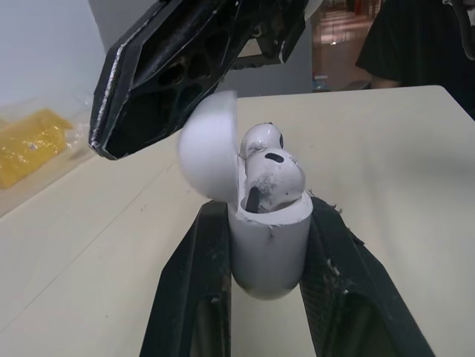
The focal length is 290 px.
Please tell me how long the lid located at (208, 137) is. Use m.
0.025m
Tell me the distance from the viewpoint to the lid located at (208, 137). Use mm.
68mm
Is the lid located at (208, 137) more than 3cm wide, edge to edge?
No
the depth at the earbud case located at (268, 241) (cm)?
6.5cm
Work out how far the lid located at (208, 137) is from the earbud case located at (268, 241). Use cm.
2.7cm
